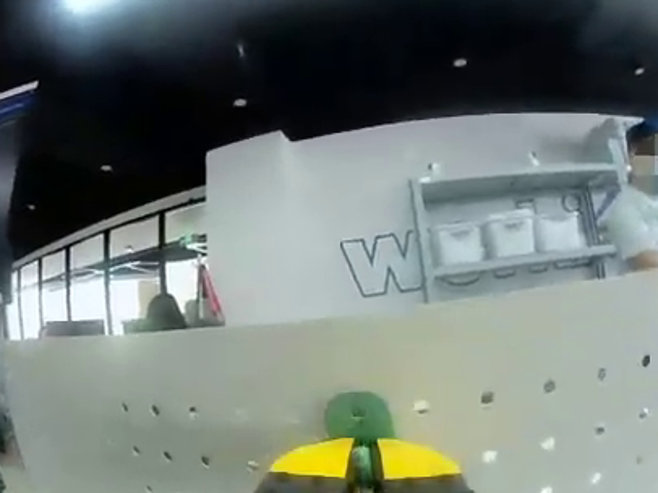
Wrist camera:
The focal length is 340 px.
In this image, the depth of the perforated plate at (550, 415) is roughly 0.10 m.
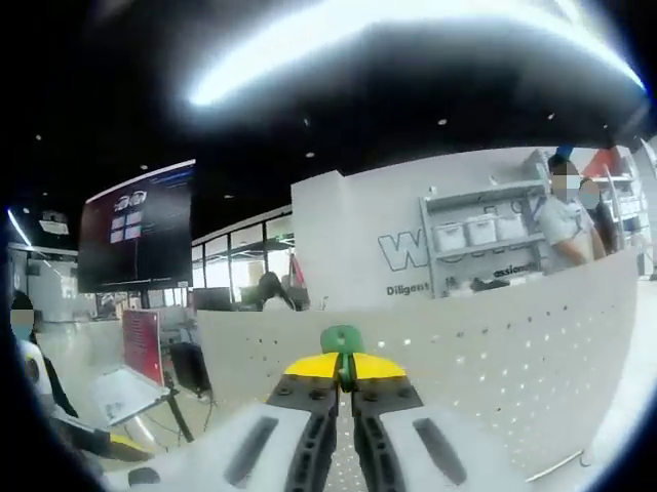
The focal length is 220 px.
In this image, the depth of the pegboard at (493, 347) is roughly 0.16 m.
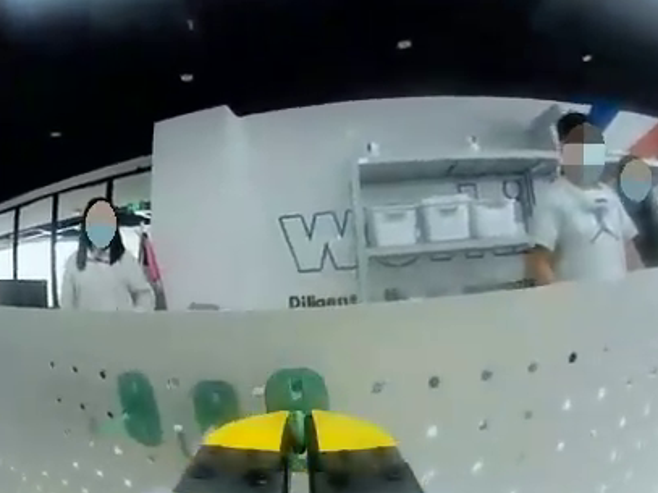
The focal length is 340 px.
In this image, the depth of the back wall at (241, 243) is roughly 2.58 m.
